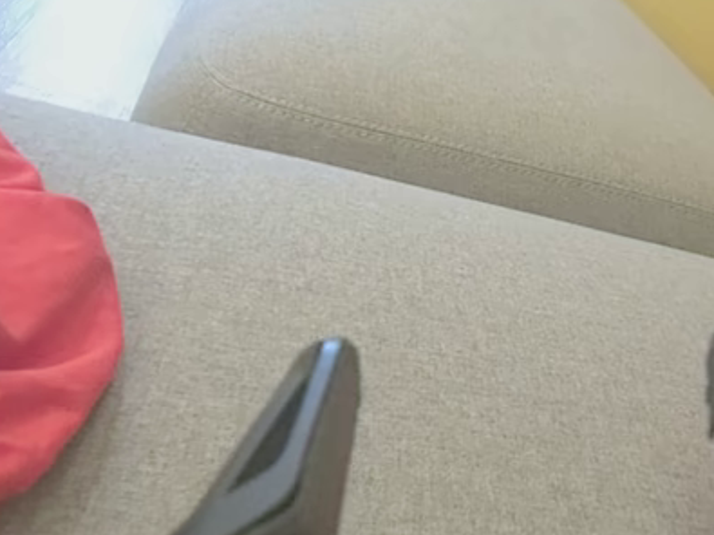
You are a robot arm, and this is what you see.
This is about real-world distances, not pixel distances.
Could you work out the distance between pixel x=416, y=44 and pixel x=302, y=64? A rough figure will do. About 0.11 m
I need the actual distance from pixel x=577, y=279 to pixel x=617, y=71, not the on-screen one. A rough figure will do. About 0.48 m
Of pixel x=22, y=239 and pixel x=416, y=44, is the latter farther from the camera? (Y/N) Y
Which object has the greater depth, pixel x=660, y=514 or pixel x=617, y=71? Pixel x=617, y=71
